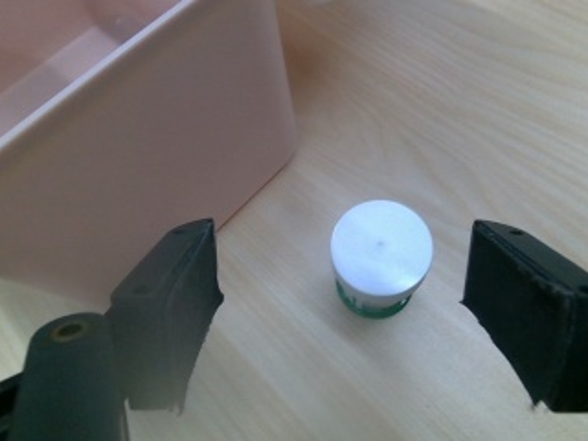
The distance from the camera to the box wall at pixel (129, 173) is 14.5 cm.
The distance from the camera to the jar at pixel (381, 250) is 15.5 cm.
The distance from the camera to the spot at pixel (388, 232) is 15.8 cm.
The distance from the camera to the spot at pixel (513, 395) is 17.6 cm.
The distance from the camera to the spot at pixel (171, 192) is 17.0 cm.
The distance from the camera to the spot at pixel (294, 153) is 23.7 cm.
